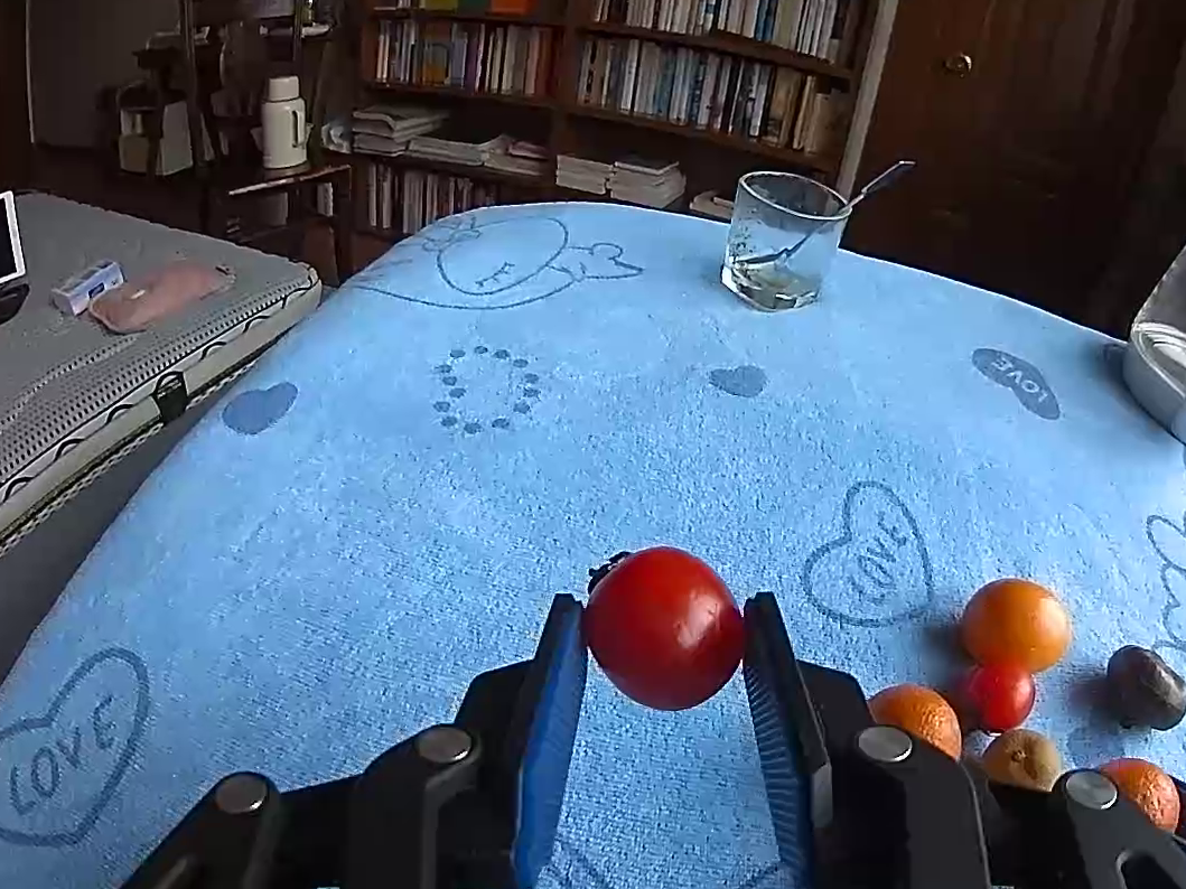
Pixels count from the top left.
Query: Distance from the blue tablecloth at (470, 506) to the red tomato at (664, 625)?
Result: The distance from the red tomato to the blue tablecloth is 16.3 centimetres.
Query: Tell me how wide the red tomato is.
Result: The breadth of the red tomato is about 2.6 centimetres.
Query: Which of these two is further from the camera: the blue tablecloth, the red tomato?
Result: From the camera's viewpoint, the farther of the blue tablecloth and the red tomato is the blue tablecloth.
